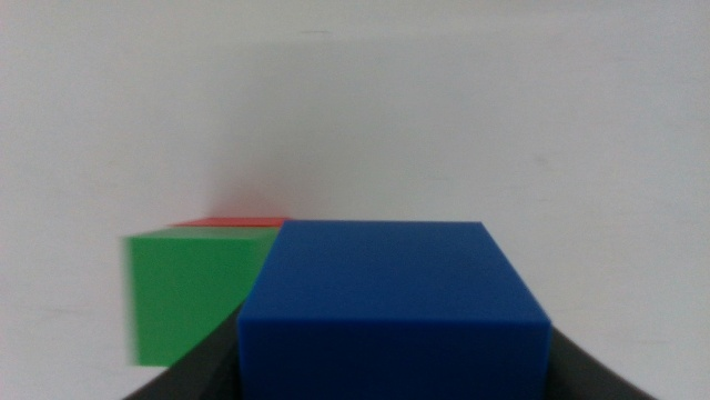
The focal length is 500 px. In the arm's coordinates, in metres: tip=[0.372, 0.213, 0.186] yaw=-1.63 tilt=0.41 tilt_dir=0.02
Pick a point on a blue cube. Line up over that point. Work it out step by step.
Blue cube: pixel (393, 312)
Where the gripper would land: (378, 338)
Offset right in the picture ~ 0.003 m
Offset up in the picture ~ 0.010 m
Picture right, in the arm's axes = (cos(yaw), sin(yaw)) = (cos(-1.63), sin(-1.63)) = (-0.059, -0.998)
Picture up, in the arm's axes = (-sin(yaw), cos(yaw)) = (0.998, -0.059)
Move = offset right * picture right + offset up * picture up = 0.003 * (-0.059, -0.998) + 0.010 * (0.998, -0.059) = (0.010, -0.004) m
Target = tip + move = (0.372, 0.213) + (0.010, -0.004) = (0.382, 0.209) m
Distance to move = sqrt(0.010**2 + (-0.004)**2) = 0.011 m
Lined up before moving (within 0.02 m)? 0.011 < 0.02, so yes
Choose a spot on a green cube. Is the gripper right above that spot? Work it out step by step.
Green cube: pixel (193, 266)
Where the gripper would land: (378, 338)
Offset right in the picture ~ -0.066 m
Offset up in the picture ~ 0.013 m
Picture right, in the arm's axes = (cos(yaw), sin(yaw)) = (cos(-1.63), sin(-1.63)) = (-0.059, -0.998)
Picture up, in the arm's axes = (-sin(yaw), cos(yaw)) = (0.998, -0.059)
Move = offset right * picture right + offset up * picture up = -0.066 * (-0.059, -0.998) + 0.013 * (0.998, -0.059) = (0.017, 0.065) m
Target = tip + move = (0.372, 0.213) + (0.017, 0.065) = (0.389, 0.278) m
Distance to move = sqrt(0.017**2 + 0.065**2) = 0.067 m
Lined up (within 0.02 m)? 0.067 >= 0.02, so no
